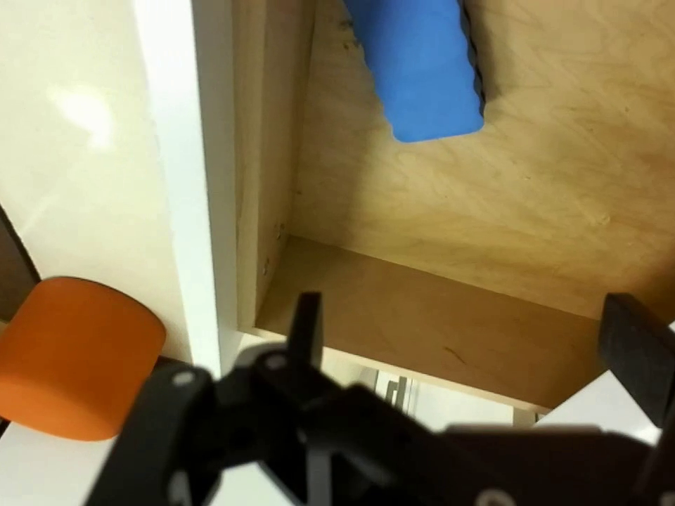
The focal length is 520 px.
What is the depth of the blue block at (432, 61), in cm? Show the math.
True size ~ 5.2 cm
Edges: (373, 74), (474, 52)
Size in pixels = sqrt((474 - 373)**2 + (74 - 52)**2) = 103 px
Distance = focal length * true size / size in pixels = 520 * 5.2 / 103 = 26.3 cm
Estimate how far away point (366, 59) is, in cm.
26.5
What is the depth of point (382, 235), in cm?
40.2
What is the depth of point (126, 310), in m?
1.997
